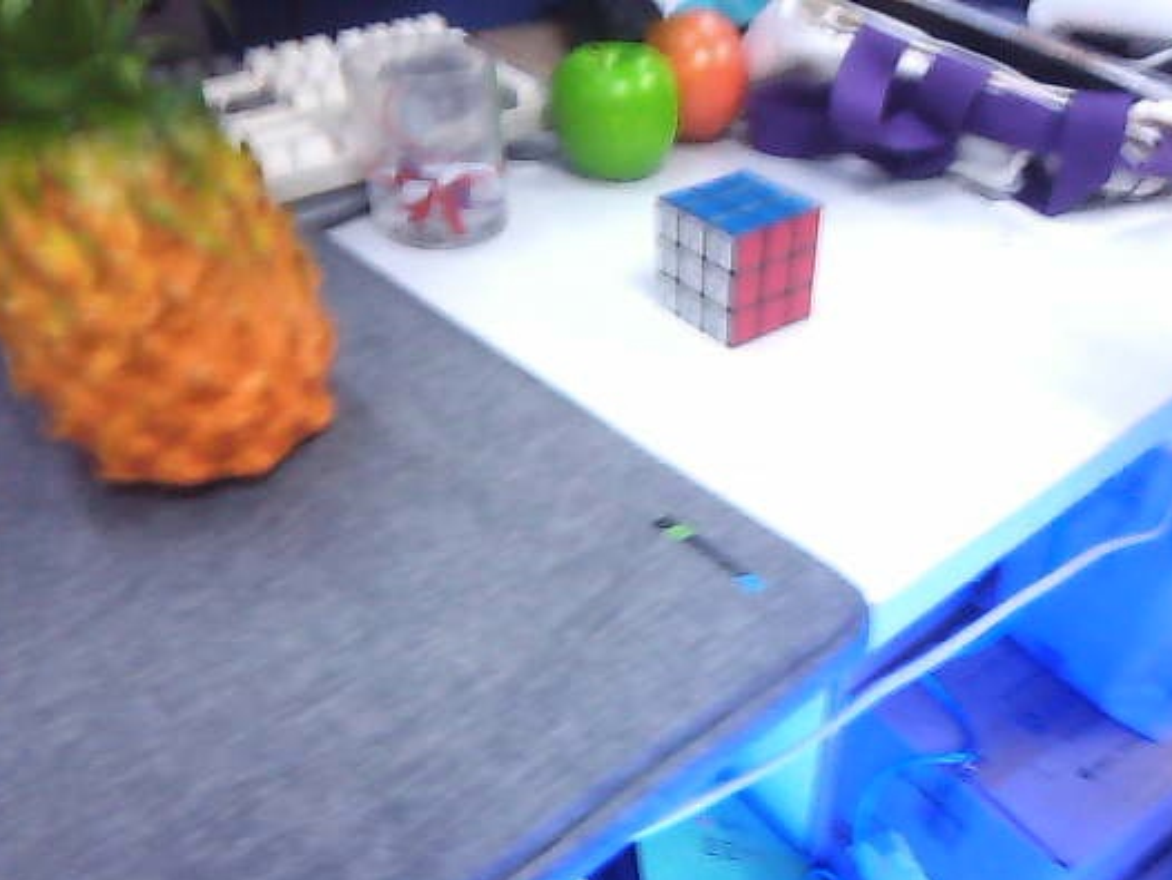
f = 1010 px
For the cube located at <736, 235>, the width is 3 in.
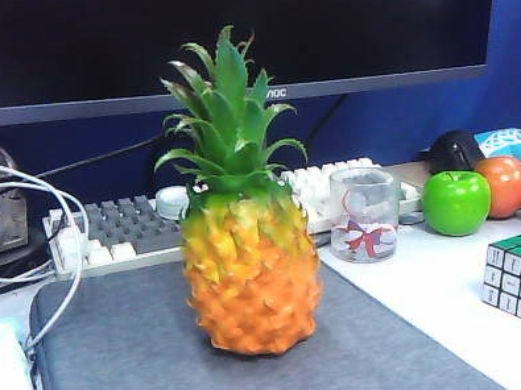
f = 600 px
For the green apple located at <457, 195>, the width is 3 in.
